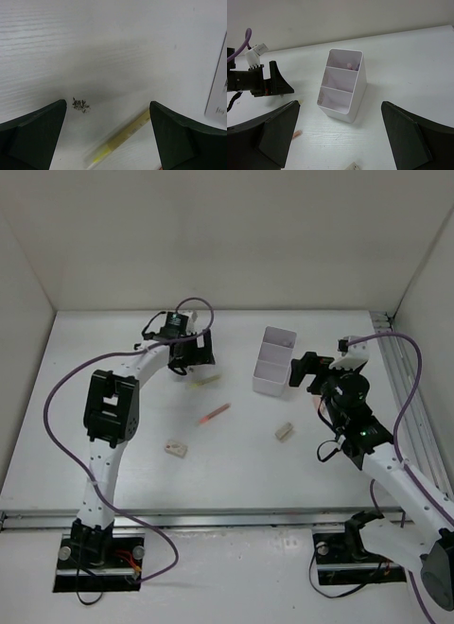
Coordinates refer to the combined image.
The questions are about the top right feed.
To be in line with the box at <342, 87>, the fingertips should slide 0.8 cm to the right.
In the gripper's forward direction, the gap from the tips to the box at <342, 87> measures 19.8 cm.
